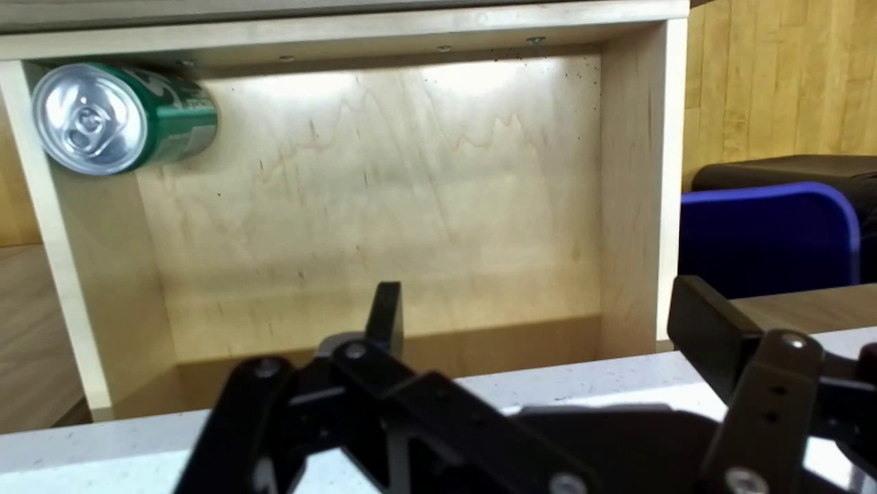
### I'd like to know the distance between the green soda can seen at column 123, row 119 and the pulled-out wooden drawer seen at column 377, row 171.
roughly 16.5 centimetres

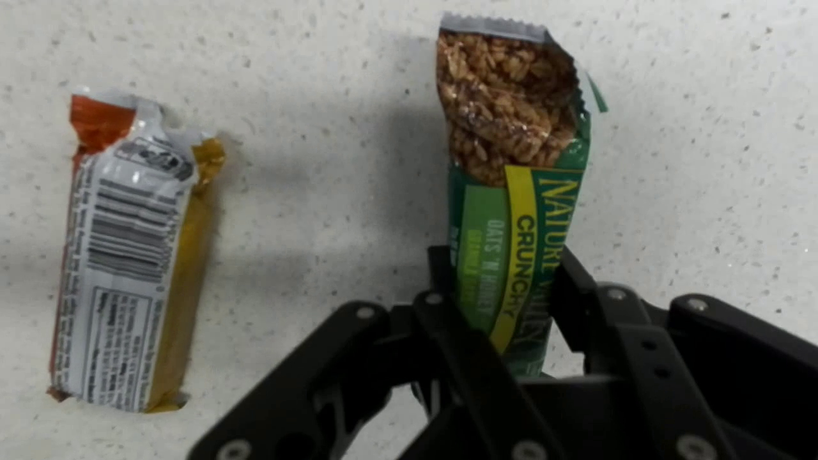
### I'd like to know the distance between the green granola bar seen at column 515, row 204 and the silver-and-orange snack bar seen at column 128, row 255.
roughly 12.5 centimetres

